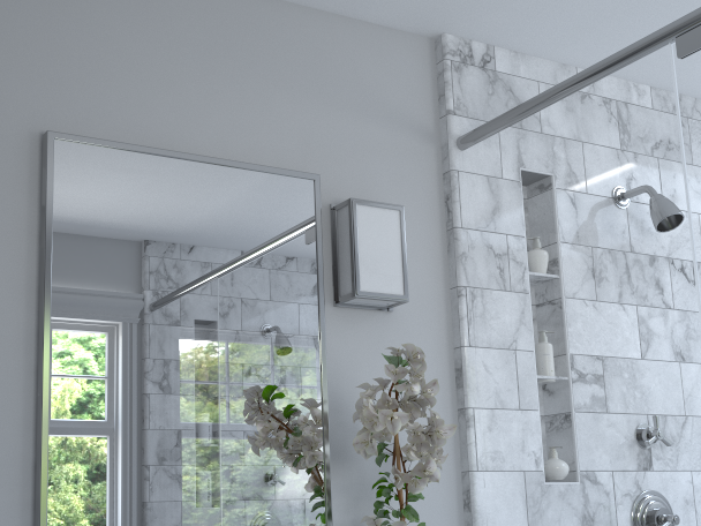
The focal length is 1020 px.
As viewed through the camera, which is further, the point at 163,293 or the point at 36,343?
the point at 163,293

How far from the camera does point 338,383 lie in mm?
2502

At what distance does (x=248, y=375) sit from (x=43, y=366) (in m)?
0.48

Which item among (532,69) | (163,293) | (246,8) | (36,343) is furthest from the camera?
(532,69)

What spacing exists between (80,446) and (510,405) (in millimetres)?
3945

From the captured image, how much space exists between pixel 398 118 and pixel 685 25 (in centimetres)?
83

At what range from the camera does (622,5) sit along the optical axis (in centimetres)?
282

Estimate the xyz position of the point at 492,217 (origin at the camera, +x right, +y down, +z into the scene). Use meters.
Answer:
(0.90, -0.29, 6.57)

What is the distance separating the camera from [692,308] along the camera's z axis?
5.70 meters

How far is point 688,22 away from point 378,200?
0.87 meters

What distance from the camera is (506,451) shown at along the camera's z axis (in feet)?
18.3

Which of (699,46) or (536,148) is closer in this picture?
(699,46)

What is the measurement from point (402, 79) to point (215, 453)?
119cm

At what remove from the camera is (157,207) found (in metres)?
2.32

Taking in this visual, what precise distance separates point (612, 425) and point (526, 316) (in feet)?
2.98

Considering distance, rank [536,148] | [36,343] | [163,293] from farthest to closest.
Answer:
[536,148] > [163,293] > [36,343]

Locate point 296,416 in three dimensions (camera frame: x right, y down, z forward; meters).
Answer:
(-0.13, 0.36, 2.39)

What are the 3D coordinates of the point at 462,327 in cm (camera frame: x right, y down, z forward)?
(29, 17, 271)

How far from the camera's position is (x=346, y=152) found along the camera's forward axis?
268 cm

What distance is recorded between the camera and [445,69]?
2.89 meters

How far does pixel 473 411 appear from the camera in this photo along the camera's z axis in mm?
2657

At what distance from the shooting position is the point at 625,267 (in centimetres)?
597

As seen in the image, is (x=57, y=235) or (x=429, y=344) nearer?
(x=57, y=235)
